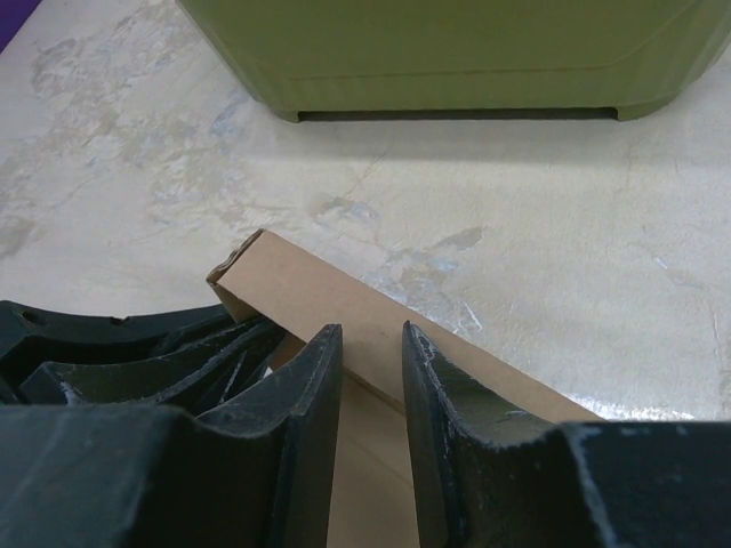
Question: Hey, is the green tub at [315, 56] at most 80 mm away from the gripper's fingertips if you measure in a straight line?
(a) No
(b) Yes
Answer: a

Question: Is the straight-line separation between the cardboard at [270, 276] and the gripper's fingertips more than 60 mm?
(a) No
(b) Yes
Answer: a

